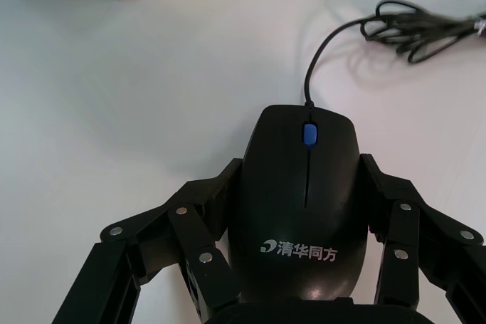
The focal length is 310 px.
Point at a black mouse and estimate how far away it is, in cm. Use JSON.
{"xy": [297, 231], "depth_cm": 12.0}
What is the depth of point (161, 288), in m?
0.15
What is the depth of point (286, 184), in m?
0.13
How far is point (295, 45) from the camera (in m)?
0.23
